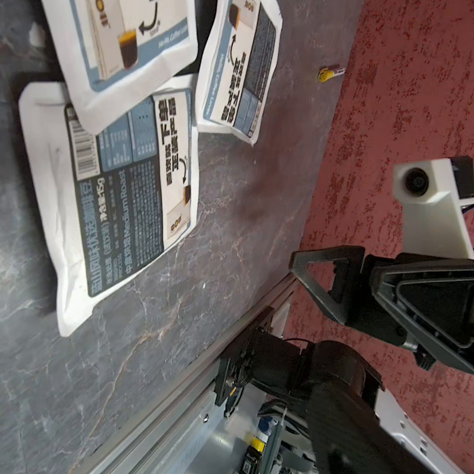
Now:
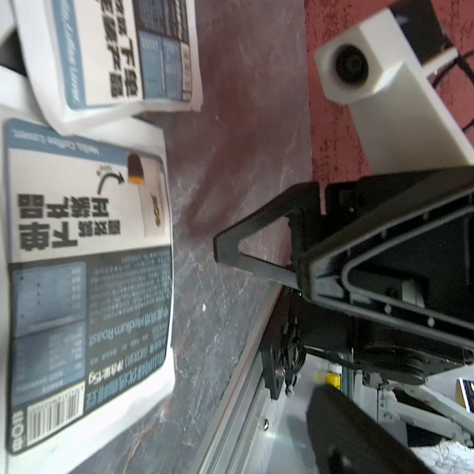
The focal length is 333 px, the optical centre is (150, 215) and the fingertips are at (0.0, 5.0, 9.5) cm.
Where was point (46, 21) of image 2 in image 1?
[210, 69]
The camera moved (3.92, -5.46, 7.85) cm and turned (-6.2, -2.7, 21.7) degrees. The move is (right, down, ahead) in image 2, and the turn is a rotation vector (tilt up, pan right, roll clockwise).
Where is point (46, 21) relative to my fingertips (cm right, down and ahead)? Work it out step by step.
Same point in image 1: (210, 69)
Lens distortion: small, but non-square pixels can throw off triangulation
Depth by eye ≈ 10.3 cm
Right of the camera ≈ -3.2 cm
Down from the camera ≈ -5.6 cm
From the fingertips = (right, down, depth) - fingertips = (-3.2, -5.6, 10.3) - (0.0, 5.0, 9.5) = (-3.2, -10.6, 0.8) cm
Between the fingers? no
